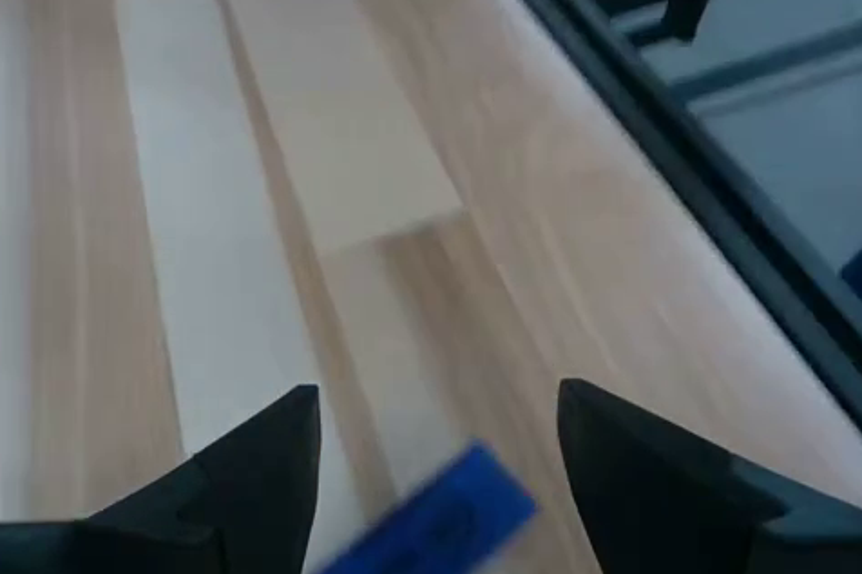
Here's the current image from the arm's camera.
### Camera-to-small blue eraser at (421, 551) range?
12cm.

